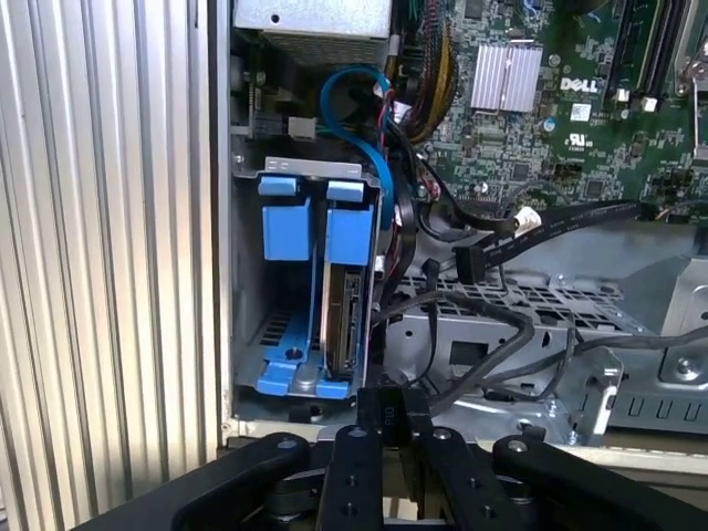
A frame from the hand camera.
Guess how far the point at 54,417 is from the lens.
0.425 metres
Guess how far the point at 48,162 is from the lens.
0.357 metres
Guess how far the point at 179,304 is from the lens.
0.391 metres
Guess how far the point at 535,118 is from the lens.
0.314 metres
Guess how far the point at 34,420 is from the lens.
0.428 metres
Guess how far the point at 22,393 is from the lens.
0.422 metres
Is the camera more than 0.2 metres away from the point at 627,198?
Yes
